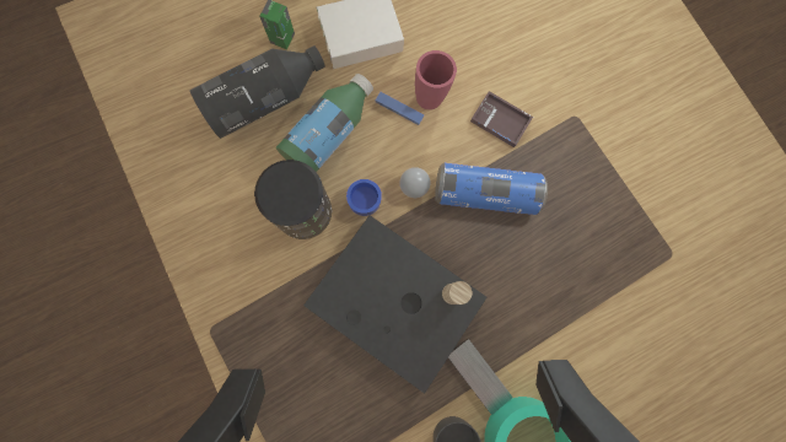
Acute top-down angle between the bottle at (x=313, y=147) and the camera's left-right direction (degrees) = 52
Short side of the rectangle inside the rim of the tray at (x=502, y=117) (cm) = 4.2
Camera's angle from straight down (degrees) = 11
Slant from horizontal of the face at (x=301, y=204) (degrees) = 0
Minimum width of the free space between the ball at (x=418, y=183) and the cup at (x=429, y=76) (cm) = 8.9
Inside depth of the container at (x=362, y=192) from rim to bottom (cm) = 1.9
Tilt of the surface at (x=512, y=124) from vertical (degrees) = 90
